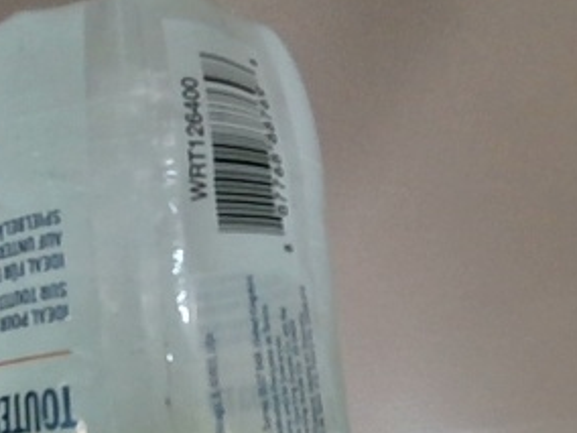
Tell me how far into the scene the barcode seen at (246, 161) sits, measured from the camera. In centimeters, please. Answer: 13.5 centimeters, roughly.
